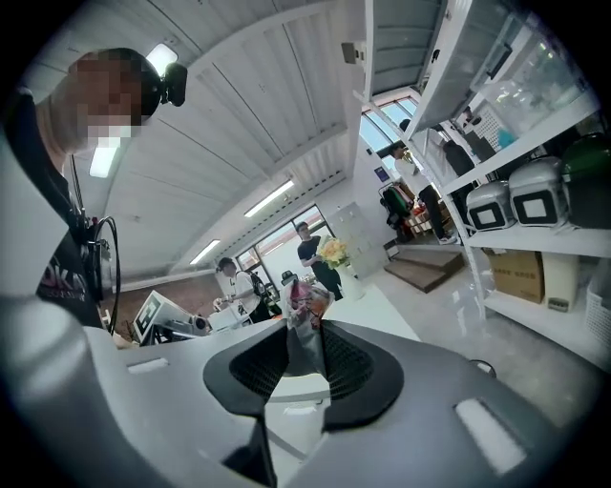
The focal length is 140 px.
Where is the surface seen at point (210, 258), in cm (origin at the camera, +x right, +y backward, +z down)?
(-314.1, -435.5, 35.5)

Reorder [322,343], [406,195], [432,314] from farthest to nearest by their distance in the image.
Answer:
[406,195] > [432,314] > [322,343]

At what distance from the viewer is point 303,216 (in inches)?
173.81

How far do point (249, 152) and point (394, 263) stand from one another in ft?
11.154

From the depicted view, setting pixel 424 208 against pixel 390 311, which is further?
pixel 424 208

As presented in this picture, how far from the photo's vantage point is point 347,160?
3.045 m

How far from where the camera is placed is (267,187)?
2.855 meters

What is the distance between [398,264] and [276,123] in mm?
3219

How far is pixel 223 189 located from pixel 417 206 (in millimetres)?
4222

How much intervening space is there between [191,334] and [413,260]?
2.763 metres

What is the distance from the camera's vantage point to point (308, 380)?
310 mm

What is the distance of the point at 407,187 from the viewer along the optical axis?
300.7 centimetres

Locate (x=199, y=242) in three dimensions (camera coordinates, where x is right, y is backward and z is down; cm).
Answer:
(-241.1, -289.3, -13.0)

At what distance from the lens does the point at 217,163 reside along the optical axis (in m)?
1.686

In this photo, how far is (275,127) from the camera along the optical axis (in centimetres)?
162.9

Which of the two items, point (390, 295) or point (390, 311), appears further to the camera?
point (390, 295)

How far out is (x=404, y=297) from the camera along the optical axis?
5.351 ft
